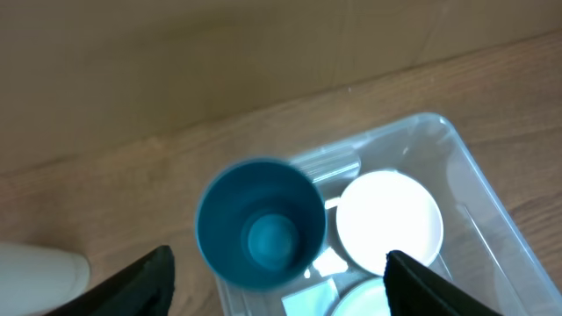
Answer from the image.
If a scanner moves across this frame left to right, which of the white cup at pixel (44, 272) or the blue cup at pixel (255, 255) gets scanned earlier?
The white cup

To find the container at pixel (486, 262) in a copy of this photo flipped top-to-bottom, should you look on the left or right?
Right

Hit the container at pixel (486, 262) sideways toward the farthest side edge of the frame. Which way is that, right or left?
Left

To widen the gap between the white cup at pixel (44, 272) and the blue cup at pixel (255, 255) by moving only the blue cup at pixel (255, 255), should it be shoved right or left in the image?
Right

